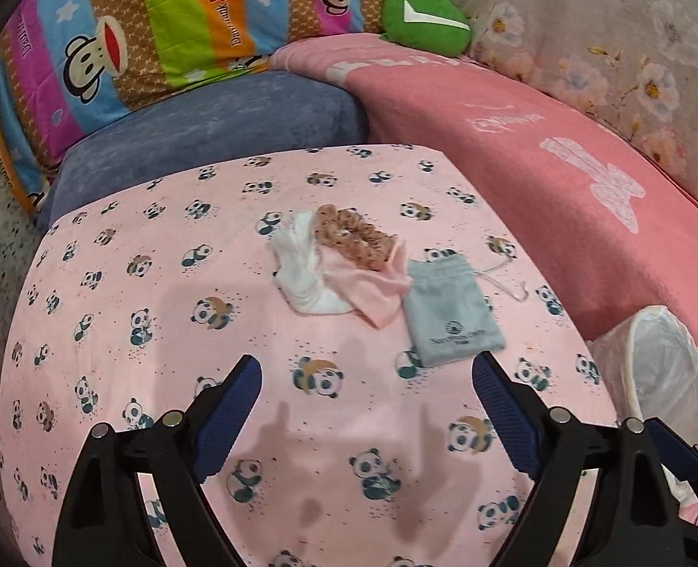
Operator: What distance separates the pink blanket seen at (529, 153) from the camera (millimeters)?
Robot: 345
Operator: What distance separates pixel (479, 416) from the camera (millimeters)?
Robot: 181
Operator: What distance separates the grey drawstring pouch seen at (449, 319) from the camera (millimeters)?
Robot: 227
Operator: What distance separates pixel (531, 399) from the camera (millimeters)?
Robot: 75
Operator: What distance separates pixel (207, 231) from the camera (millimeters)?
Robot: 275
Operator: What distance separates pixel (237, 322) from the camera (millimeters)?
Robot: 220
